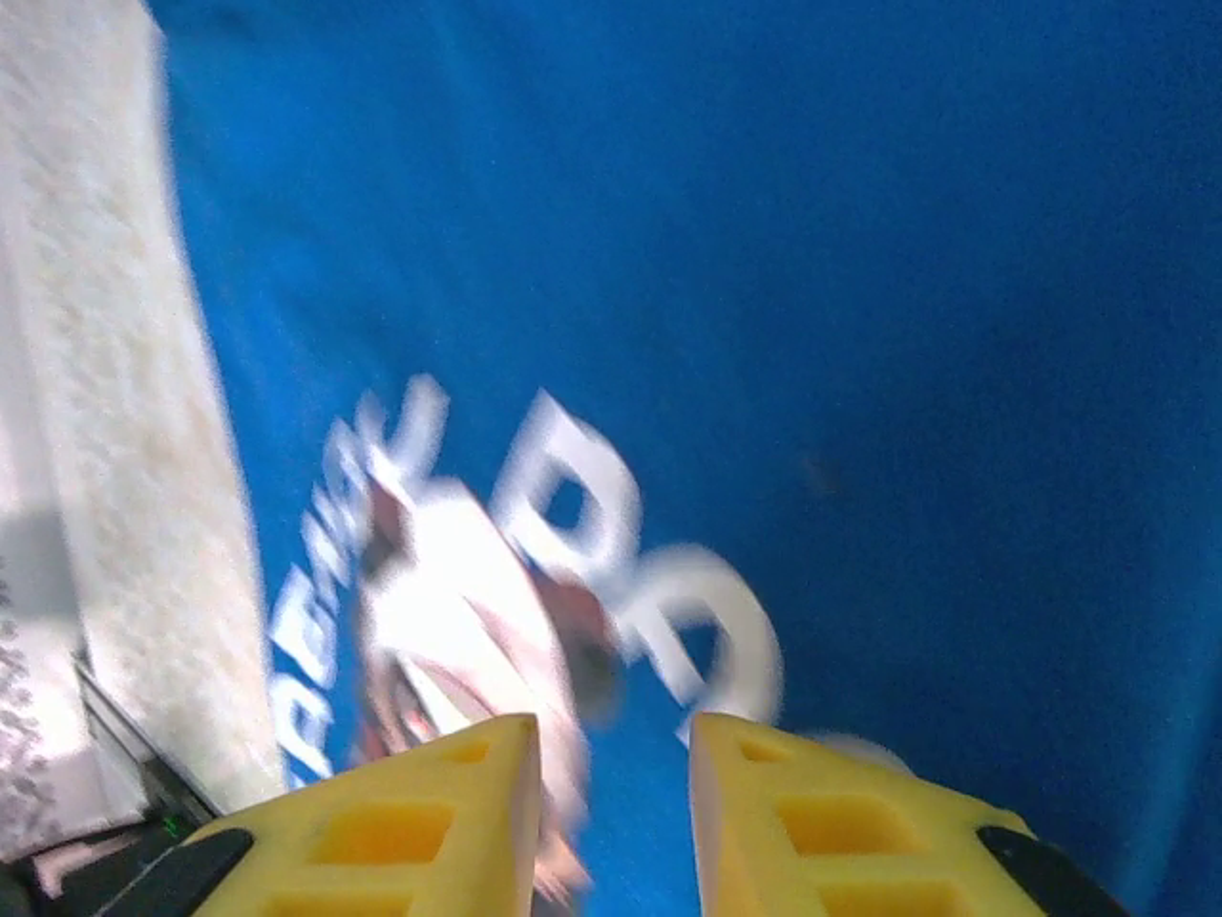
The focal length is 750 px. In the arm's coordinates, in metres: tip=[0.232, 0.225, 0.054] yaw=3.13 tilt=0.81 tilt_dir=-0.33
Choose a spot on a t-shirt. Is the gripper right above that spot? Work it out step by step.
T-shirt: at (799, 319)
Spot straight below the gripper: (750, 671)
Offset right in the picture ~ 0.003 m
Offset up in the picture ~ 0.052 m
Picture right, in the arm's axes = (cos(yaw), sin(yaw)) = (cos(3.13), sin(3.13)) = (-1.000, 0.012)
Picture up, in the arm's axes = (-sin(yaw), cos(yaw)) = (-0.012, -1.000)
Move = offset right * picture right + offset up * picture up = 0.003 * (-1.000, 0.012) + 0.052 * (-0.012, -1.000) = (-0.004, -0.052) m
Goal = tip + move = (0.232, 0.225) + (-0.004, -0.052) = (0.228, 0.173) m
Length of the move = sqrt((-0.004)**2 + (-0.052)**2) = 0.052 m
Lined up (within 0.02 m)? 0.052 >= 0.02, so no
